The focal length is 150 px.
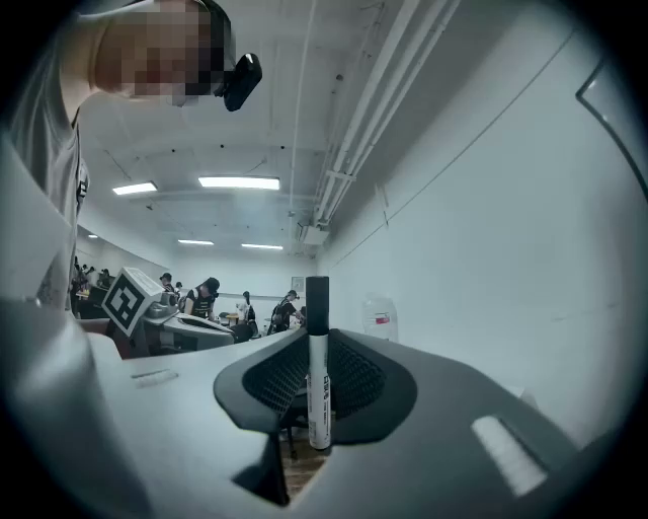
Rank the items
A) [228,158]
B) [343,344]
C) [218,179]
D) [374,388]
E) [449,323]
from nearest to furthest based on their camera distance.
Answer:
[374,388] → [343,344] → [449,323] → [218,179] → [228,158]

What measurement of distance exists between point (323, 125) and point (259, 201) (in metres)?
2.02

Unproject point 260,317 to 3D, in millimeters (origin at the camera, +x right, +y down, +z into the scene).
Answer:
(-2031, 1969, 4609)

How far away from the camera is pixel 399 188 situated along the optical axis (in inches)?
54.68

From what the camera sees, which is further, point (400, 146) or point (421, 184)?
point (400, 146)

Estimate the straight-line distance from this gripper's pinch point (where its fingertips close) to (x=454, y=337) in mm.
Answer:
1173

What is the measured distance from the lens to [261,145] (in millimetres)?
2004

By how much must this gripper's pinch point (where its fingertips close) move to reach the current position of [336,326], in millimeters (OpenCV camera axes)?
(293, 1400, 2926)

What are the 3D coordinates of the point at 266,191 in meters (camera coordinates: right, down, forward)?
(-1.124, -1.328, 2.825)

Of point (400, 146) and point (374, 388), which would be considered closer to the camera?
point (374, 388)

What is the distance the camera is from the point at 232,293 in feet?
14.98

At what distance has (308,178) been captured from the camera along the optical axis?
9.103ft

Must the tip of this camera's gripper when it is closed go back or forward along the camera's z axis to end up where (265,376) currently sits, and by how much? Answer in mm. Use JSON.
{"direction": "back", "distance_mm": 45}

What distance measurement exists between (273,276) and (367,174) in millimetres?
4252

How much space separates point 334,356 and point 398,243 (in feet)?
4.99

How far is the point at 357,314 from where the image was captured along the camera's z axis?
2169mm

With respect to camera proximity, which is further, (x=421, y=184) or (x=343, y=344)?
(x=421, y=184)

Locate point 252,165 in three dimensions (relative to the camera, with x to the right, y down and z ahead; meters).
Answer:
(-1.248, -1.628, 2.342)

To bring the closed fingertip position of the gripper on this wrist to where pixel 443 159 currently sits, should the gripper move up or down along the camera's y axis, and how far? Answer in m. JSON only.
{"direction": "up", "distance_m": 0.779}

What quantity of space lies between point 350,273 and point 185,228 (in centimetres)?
509.6

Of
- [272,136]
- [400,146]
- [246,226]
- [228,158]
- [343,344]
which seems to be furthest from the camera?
[246,226]

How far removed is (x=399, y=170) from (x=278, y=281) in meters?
4.70

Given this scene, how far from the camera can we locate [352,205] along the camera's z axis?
2552 millimetres

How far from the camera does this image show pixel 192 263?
441.1 cm

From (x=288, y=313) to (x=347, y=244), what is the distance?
66.90 inches

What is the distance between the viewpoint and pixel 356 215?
2.39m

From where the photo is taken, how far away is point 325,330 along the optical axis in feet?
0.34
